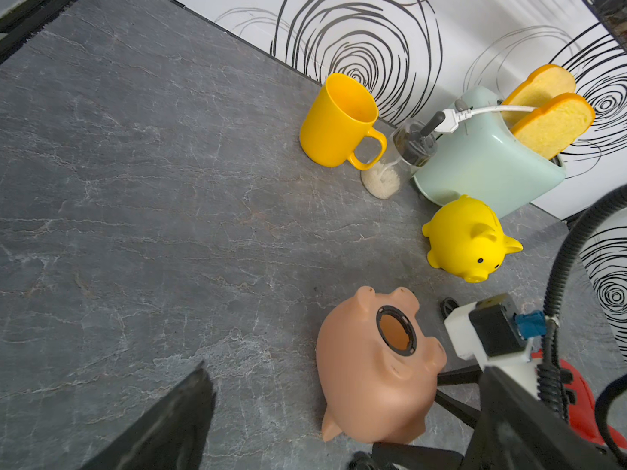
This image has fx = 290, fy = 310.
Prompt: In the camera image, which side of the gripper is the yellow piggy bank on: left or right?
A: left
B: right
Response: B: right

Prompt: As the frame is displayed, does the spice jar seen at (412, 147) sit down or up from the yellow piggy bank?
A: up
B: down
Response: A: up

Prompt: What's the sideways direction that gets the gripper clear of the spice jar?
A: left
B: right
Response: A: left

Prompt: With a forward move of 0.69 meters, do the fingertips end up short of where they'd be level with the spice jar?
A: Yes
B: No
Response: B: No

